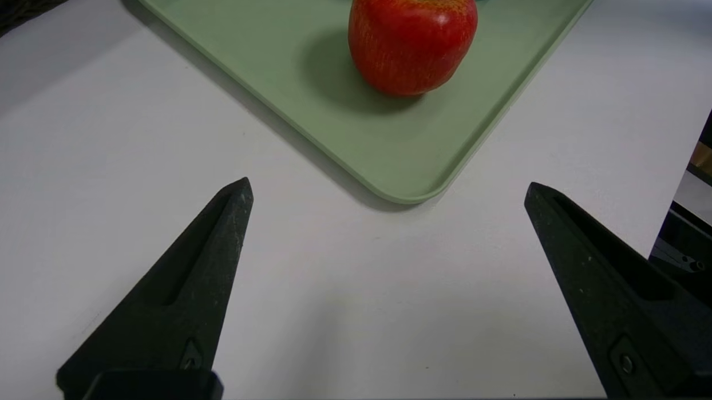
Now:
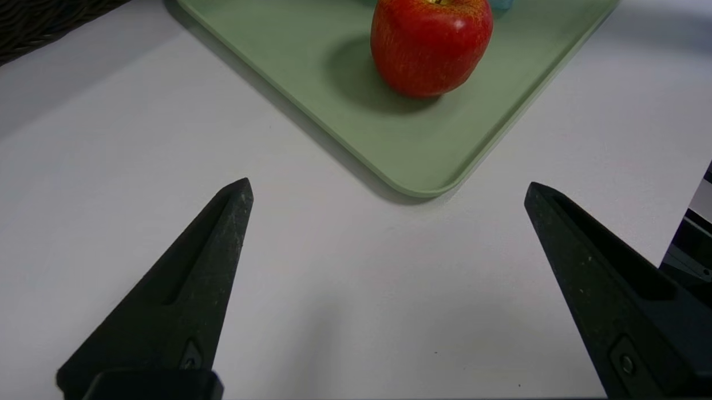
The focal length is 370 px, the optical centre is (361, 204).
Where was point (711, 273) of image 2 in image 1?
[689, 260]
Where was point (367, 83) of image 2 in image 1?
[346, 81]
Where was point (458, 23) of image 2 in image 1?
[442, 18]
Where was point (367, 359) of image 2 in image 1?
[356, 379]
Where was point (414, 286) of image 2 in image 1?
[403, 298]
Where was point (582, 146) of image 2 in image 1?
[569, 142]
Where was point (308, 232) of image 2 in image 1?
[289, 246]
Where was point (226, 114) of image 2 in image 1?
[194, 120]
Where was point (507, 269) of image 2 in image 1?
[498, 275]
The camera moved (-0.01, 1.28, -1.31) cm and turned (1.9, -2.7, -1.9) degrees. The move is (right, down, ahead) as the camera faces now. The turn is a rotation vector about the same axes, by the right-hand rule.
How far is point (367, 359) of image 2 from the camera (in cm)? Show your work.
In image 1: (356, 379)
Lens distortion: small
Without the rotation = (356, 379) rotated by (-1.9, 2.7, 1.9) degrees = (367, 394)
Disparity in y = 394 − 359 = 35 px
Pixels from centre = 394 − 204 = 190 px
Depth = (focal length × move down − pixels from centre × move ahead) ÷ disparity = (370 × 1.28 − 190 × (-1.31)) ÷ 35 = (473.6 − (-248.9)) ÷ 35 = 722.5 ÷ 35 = 20.6 cm
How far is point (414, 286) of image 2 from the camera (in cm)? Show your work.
In image 1: (403, 298)
Lens distortion: small
Without the rotation = (403, 298) rotated by (-1.9, 2.7, 1.9) degrees = (418, 313)
Disparity in y = 313 − 286 = 27 px
Pixels from centre = 313 − 204 = 109 px
Depth = (focal length × move down − pixels from centre × move ahead) ÷ disparity = (370 × 1.28 − 109 × (-1.31)) ÷ 27 = (473.6 − (-142.79)) ÷ 27 = 616.39 ÷ 27 = 22.8 cm
